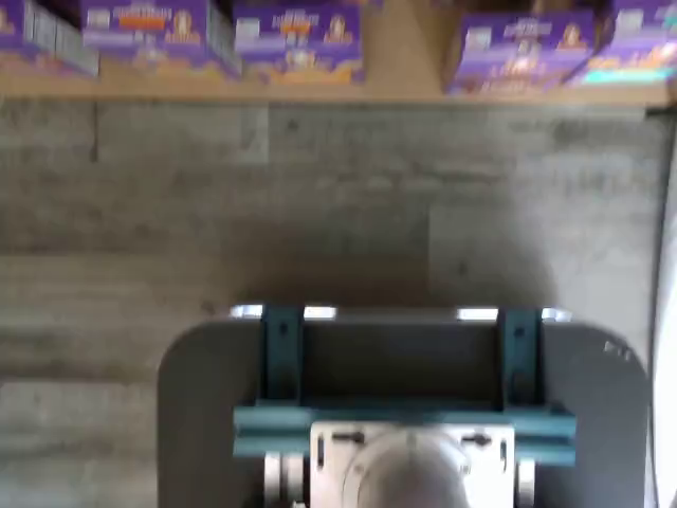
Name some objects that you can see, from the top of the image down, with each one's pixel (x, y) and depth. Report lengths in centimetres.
purple snack box: [164, 37], 69.5 cm
purple snack box: [33, 39], 73.3 cm
wooden shelf: [406, 41], 86.6 cm
purple snack box: [322, 42], 68.5 cm
purple snack box: [641, 48], 68.6 cm
purple snack box: [505, 53], 67.3 cm

